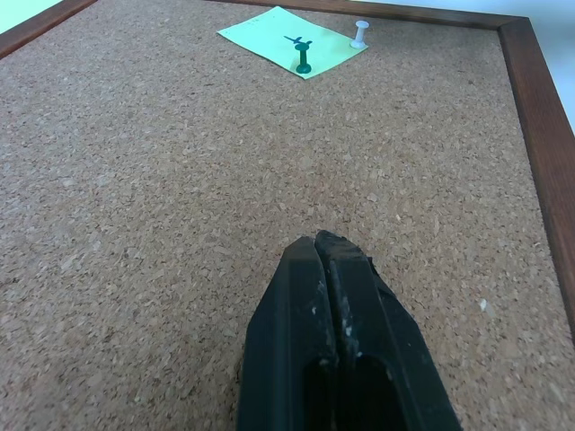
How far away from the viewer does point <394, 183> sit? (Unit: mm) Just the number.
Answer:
125
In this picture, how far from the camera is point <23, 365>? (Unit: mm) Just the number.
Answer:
86
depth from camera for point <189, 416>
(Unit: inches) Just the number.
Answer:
3.1
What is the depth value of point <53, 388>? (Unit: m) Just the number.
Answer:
0.082
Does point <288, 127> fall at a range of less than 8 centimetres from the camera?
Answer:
nope
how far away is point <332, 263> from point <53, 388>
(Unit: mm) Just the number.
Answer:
71
